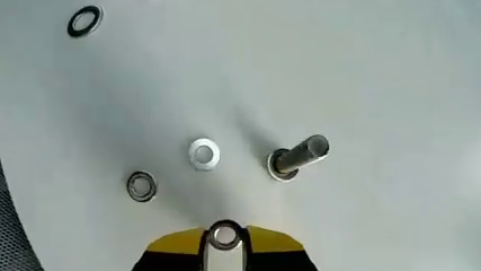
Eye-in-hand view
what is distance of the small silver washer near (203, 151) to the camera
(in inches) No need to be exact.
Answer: 6in
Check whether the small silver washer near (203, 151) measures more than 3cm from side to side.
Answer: no
